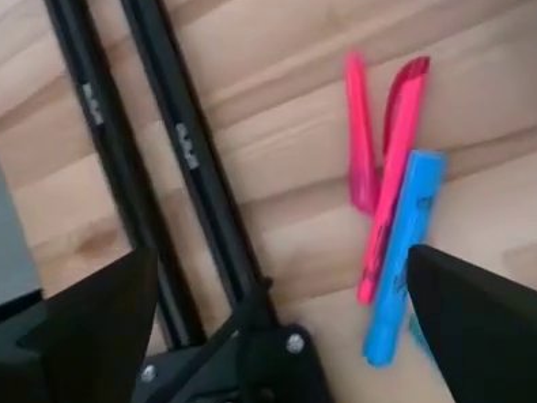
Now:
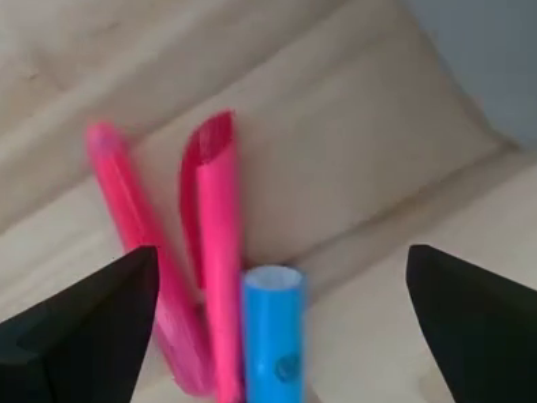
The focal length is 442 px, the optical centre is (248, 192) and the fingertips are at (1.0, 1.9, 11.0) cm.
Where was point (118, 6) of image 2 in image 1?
out of view
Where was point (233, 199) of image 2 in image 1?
[419, 104]
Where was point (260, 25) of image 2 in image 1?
[458, 14]
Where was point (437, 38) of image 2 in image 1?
out of view
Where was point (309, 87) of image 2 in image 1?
[478, 52]
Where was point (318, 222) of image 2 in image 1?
[466, 131]
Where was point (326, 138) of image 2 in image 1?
[483, 83]
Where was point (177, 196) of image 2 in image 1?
[386, 99]
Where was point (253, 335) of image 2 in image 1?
[407, 182]
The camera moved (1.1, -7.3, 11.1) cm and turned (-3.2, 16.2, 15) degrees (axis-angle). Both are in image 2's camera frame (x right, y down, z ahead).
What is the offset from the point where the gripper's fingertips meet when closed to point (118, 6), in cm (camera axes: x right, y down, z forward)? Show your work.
In image 1: out of view, so can't triangulate
Estimated depth: about 12.4 cm
Right of the camera = (x - centre x) * depth / focal length = (118 - 248) * 12.4 / 442 = -3.6 cm
Down from the camera = (y - centre y) * depth / focal length = (6 - 192) * 12.4 / 442 = -5.2 cm
Offset = (right, down, depth) - fingertips = (-3.6, -5.2, 12.4) - (1.0, 1.9, 11.0) = (-4.6, -7.1, 1.4) cm
Between the fingers? no
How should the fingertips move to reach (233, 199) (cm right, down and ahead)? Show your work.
In image 1: (419, 104)
Lens distortion: small
With the camera's turn undone = (419, 104) rotated by (3.2, -16.2, -15) degrees = (259, 60)
Parallax in y = 60 - 199 = -139 px
Pixels from centre = 60 - 192 = -132 px
Depth = (focal length * move down - pixels from centre * move ahead) / parallax = (442 * (-7.3) - (-132) * 11.1) / (-139) = (-3226.6 - (-1465.2)) / (-139) = -1761.4 / (-139) = 12.7 cm
Right of the camera = (x - centre x) * depth / focal length = (233 - 248) * 12.7 / 442 = -0.4 cm
Down from the camera = (y - centre y) * depth / focal length = (199 - 192) * 12.7 / 442 = 0.2 cm
Offset = (right, down, depth) - fingertips = (-0.4, 0.2, 12.7) - (1.0, 1.9, 11.0) = (-1.4, -1.7, 1.7) cm
Between the fingers? no
